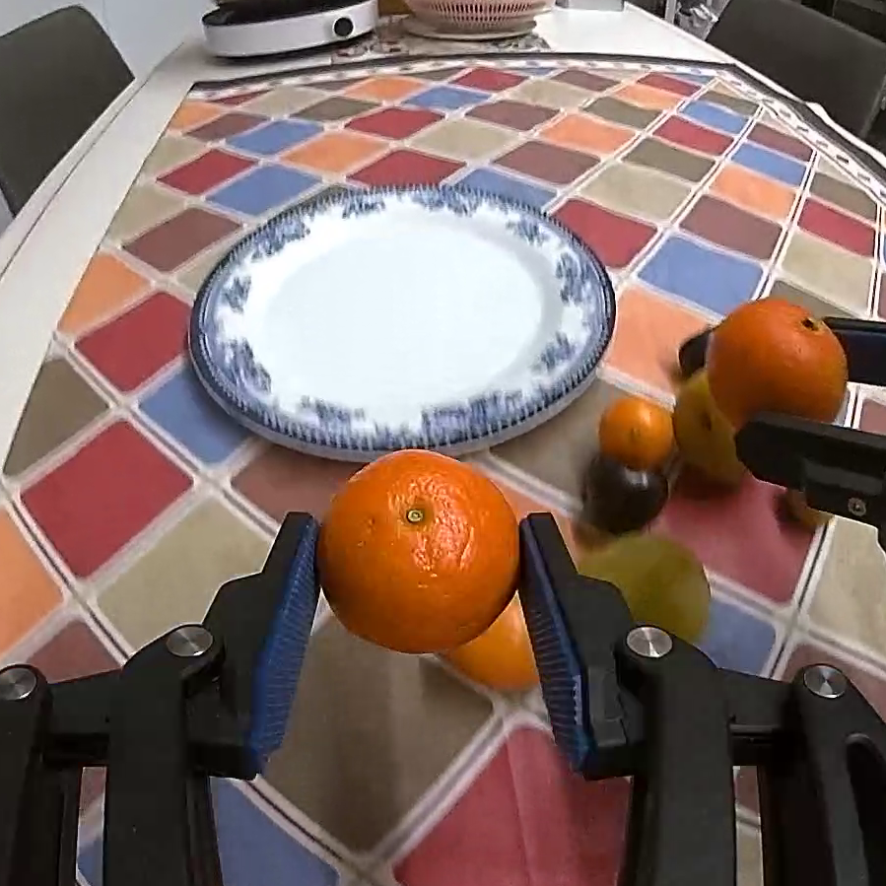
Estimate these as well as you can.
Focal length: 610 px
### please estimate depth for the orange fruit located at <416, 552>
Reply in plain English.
It's about 3.8 inches away.

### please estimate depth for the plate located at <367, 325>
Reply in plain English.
It's about 12.0 inches away.

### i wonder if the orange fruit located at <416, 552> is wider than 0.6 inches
Yes

